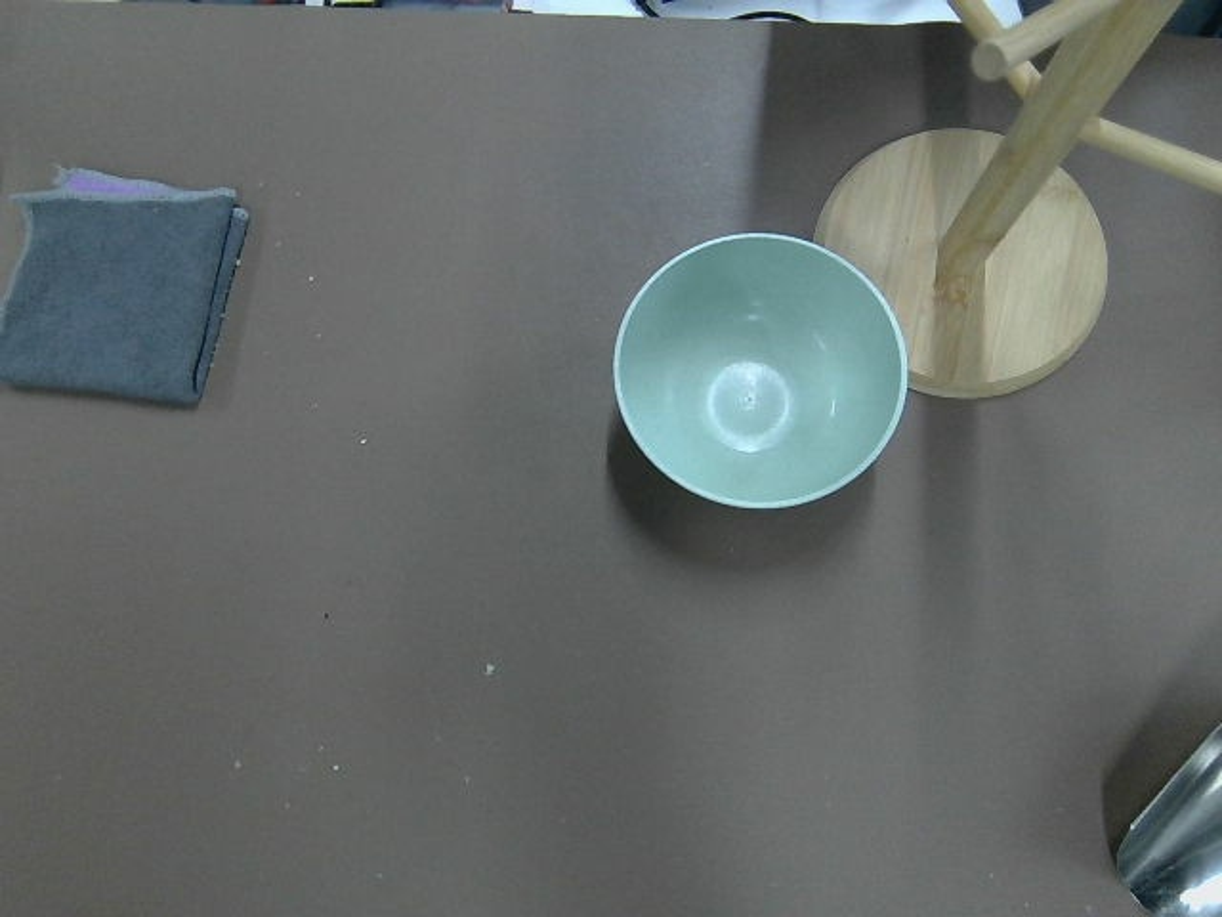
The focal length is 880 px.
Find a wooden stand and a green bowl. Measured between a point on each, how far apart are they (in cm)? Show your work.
Wooden stand: pixel (969, 228), depth ~ 41.9 cm
Green bowl: pixel (760, 358), depth ~ 45.7 cm
Difference in the image plane ~ 10.9 cm
Depth difference = 45.7 - 41.9 = 3.8 cm
Distance = sqrt(difference in the image plane**2 + depth difference**2) = sqrt(10.9**2 + 3.8**2) = 11.5 cm
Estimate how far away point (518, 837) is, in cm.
42.2
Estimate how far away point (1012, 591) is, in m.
0.433
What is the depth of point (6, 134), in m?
0.538
